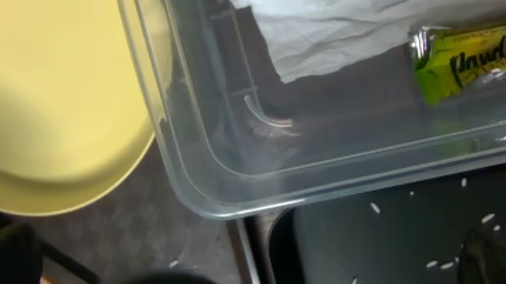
Which way is the yellow plate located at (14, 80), left or right of the gripper jaws?

left

How much more forward travel do the fingers need to be level with the yellow plate?

about 0.191 m

